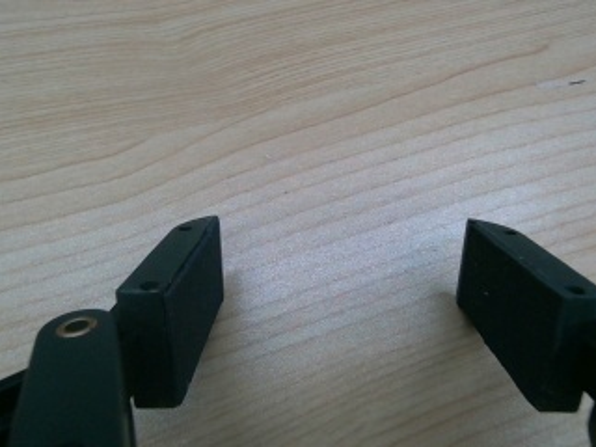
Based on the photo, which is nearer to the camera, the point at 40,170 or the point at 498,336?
the point at 498,336

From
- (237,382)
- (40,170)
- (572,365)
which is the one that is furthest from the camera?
(40,170)

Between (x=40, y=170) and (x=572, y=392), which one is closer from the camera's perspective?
(x=572, y=392)

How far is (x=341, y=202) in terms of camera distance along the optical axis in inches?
4.86

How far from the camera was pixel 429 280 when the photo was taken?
11.1cm

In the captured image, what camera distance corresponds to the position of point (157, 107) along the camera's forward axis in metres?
0.143

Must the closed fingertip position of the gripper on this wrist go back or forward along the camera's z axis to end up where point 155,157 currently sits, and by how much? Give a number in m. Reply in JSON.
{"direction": "forward", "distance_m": 0.019}

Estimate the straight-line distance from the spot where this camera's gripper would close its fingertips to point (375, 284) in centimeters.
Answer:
1.4

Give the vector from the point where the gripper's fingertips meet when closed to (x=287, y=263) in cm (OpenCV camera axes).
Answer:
(-1.4, 0.4, 0.1)

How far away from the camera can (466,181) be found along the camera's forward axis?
5.00 inches

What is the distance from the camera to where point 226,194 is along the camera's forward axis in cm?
12.5

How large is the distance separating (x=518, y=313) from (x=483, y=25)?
14.0cm

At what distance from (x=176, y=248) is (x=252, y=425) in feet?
0.155

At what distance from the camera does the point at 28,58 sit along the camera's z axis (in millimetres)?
155

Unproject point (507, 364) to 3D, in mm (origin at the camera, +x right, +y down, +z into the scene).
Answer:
(40, 27, 76)

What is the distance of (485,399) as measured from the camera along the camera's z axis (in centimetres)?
9.7

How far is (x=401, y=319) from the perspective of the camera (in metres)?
0.106

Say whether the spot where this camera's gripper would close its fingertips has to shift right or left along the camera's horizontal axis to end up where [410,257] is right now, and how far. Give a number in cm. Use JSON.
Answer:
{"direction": "right", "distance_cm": 2.1}

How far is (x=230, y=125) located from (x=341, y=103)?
0.040m

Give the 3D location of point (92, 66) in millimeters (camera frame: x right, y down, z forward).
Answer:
(-78, -60, 153)

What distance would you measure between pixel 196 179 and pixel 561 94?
13.4 cm

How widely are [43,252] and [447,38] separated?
0.163 meters

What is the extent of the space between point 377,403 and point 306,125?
0.089m

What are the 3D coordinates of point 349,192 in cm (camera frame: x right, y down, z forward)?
(1.6, -1.0, 12.5)

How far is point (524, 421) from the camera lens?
3.71 inches

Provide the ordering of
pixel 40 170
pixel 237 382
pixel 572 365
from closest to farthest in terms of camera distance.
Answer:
pixel 572 365, pixel 237 382, pixel 40 170

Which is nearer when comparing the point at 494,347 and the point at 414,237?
the point at 494,347
